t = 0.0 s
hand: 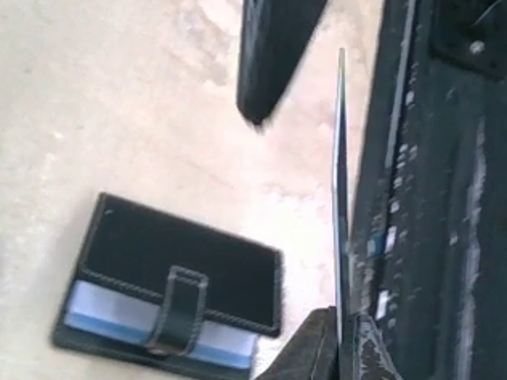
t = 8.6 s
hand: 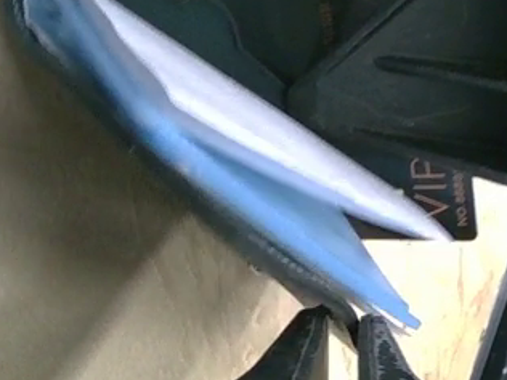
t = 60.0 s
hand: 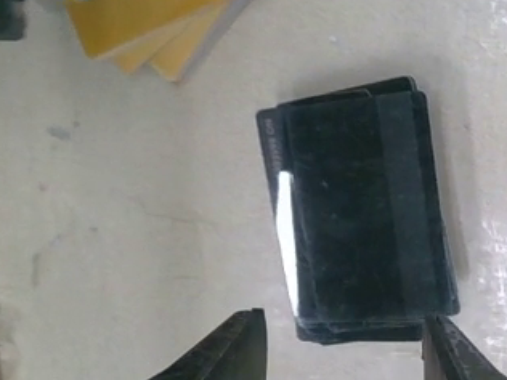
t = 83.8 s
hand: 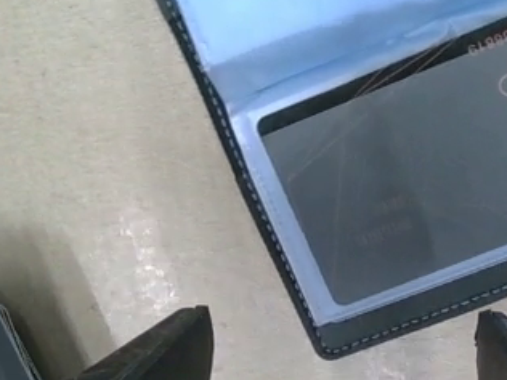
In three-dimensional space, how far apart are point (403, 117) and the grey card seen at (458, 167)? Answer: 0.7 in
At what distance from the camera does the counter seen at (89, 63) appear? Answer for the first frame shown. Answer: 16.8 in
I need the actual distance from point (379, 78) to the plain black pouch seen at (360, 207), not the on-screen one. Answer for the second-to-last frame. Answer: 2.1 in
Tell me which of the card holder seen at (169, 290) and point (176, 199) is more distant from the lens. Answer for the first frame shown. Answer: point (176, 199)
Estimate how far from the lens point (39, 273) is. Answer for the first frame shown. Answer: 14.7 in
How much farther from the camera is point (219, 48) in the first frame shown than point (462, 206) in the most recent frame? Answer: 11.4 in
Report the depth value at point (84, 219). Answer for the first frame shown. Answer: 15.4 in
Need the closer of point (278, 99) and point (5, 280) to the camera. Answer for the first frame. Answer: point (278, 99)
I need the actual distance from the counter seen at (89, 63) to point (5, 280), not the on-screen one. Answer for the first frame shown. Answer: 5.3 in
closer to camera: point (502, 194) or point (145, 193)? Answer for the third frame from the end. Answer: point (145, 193)
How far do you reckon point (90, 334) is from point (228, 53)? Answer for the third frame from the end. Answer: 3.2 in
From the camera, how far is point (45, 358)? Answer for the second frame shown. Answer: 6.0 in
